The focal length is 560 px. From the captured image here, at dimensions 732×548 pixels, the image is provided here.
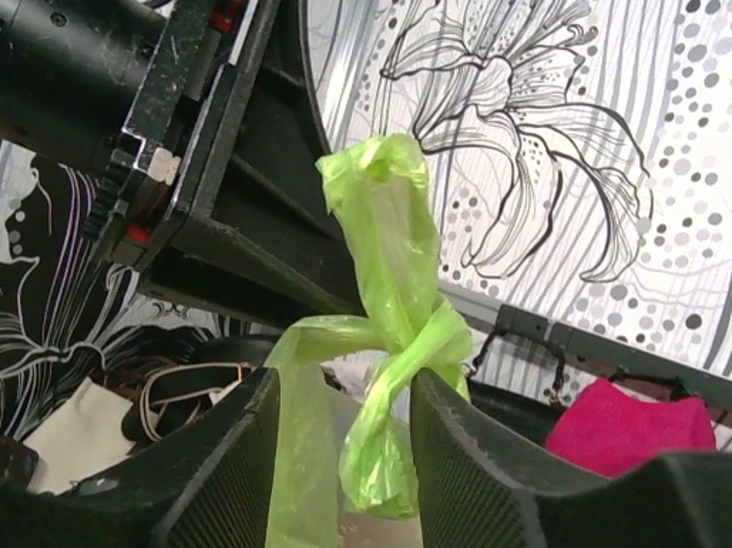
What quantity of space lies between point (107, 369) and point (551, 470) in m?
0.762

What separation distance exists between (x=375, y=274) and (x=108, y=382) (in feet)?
2.223

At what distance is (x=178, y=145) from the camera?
15.7 centimetres

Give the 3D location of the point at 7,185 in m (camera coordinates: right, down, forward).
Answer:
(-0.381, -0.094, 0.574)

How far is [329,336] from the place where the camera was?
0.176m

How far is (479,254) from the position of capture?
2.432 feet

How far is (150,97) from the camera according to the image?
0.145m

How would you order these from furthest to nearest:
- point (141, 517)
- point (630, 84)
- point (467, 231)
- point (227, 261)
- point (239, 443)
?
point (467, 231), point (630, 84), point (227, 261), point (239, 443), point (141, 517)

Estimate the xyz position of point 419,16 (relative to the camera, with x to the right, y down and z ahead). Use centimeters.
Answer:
(7.7, -37.3, 82.8)

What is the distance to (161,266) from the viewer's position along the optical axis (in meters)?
0.174

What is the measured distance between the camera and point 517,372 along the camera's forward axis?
692 millimetres

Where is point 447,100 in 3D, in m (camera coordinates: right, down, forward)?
(0.113, -0.240, 0.789)

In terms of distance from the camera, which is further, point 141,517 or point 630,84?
point 630,84

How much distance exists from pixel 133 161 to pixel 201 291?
0.179 feet

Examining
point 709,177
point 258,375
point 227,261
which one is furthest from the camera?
point 709,177

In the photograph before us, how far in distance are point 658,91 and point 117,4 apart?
0.629 meters

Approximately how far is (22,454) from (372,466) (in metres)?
0.569

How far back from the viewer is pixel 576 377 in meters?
0.639

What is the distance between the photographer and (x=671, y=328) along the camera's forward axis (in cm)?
60.6

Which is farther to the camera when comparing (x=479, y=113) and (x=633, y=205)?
(x=479, y=113)

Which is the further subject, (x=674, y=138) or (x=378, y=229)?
(x=674, y=138)

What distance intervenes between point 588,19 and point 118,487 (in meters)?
0.764

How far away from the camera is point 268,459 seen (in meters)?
0.127
